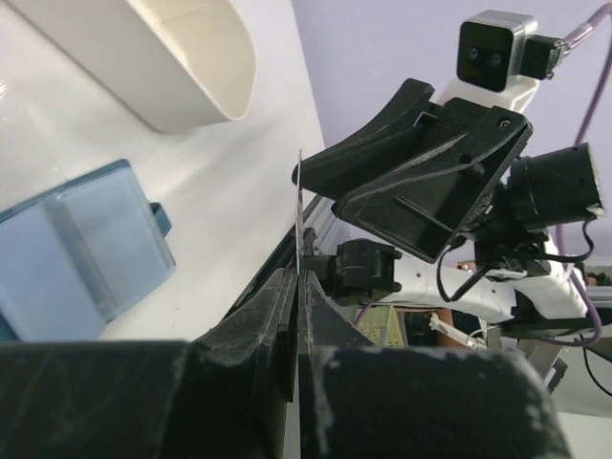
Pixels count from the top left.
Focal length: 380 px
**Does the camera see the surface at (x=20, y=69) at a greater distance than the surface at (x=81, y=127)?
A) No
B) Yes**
A)

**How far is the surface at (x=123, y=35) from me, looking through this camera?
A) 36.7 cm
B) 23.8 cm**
B)

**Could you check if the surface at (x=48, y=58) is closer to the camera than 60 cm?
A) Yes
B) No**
A)

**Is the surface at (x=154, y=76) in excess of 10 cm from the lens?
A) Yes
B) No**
A)

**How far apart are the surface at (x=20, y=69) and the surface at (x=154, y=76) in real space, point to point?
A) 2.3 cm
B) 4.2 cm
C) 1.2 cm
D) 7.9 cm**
D)

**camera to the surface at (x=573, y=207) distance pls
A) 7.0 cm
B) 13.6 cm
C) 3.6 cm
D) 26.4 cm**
D)

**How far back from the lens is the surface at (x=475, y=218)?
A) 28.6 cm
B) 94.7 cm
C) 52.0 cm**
A)

